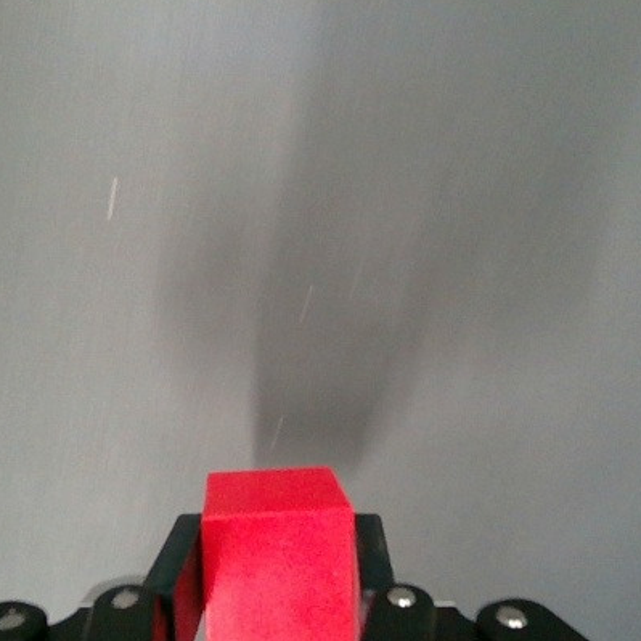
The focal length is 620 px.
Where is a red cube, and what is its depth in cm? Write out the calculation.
Pixel: (278, 529)
Opposite edges: (202, 568), (355, 559)
Size in the image = √((355 - 202)² + (568 - 559)²) = 153 px
True size ≈ 3.2 cm
Depth = focal length × true size / size in the image = 620 × 3.2 / 153 = 13.0 cm
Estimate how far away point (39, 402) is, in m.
0.20
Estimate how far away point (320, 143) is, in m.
0.20
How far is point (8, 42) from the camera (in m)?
0.18
